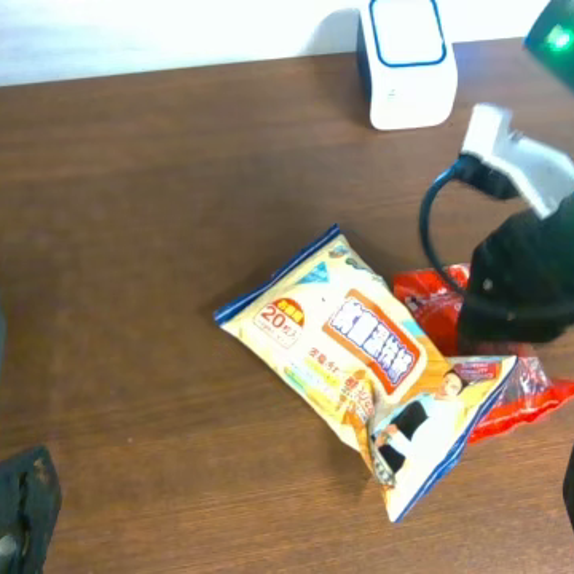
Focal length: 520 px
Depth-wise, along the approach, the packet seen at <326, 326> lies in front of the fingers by 273mm.
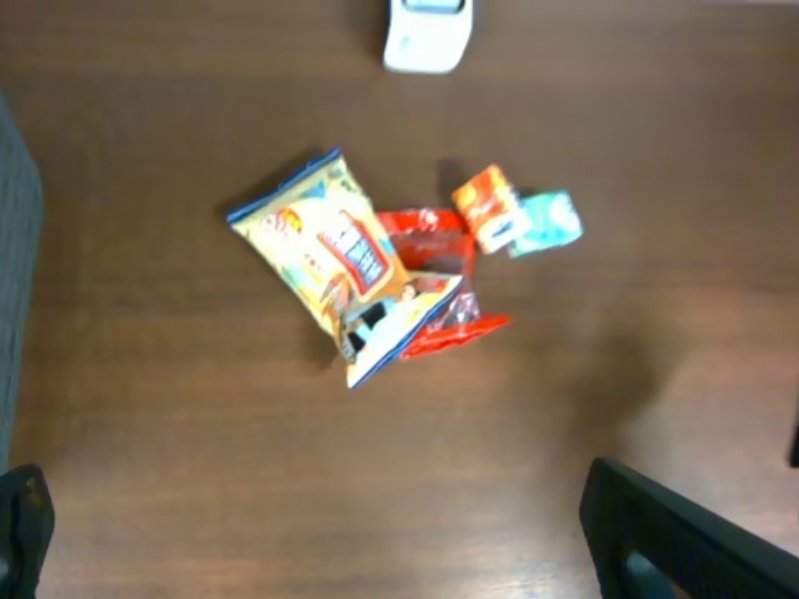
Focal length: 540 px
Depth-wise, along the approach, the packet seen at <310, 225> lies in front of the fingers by 421mm.
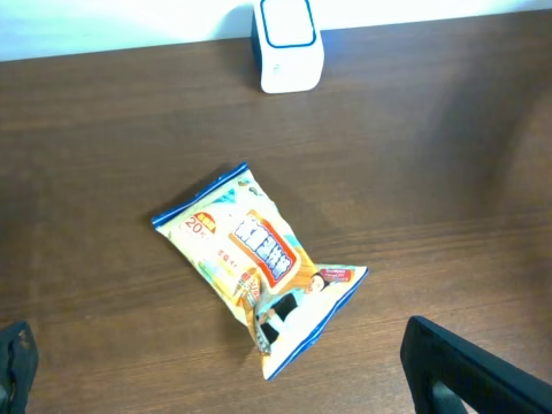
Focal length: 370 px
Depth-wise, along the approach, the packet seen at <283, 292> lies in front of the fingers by 217mm.
